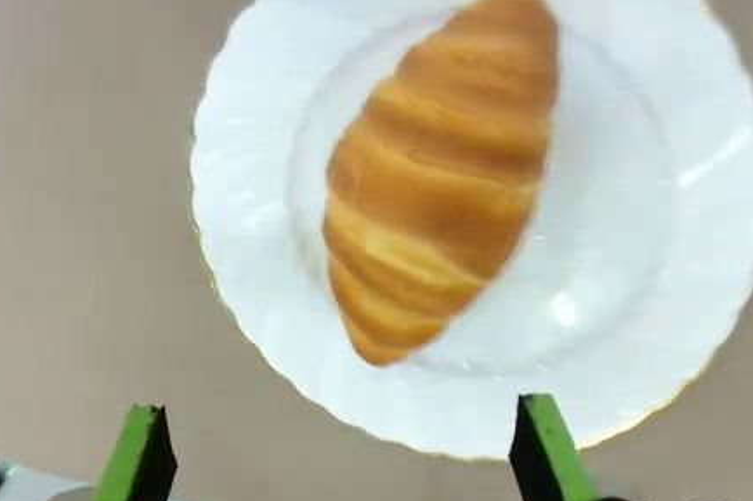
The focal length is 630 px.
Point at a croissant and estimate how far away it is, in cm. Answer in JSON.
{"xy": [436, 167], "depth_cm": 18.4}
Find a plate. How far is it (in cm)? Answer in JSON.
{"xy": [628, 279], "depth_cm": 21.5}
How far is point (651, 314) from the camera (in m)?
0.216
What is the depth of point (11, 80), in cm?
26.1
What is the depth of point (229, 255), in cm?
25.2
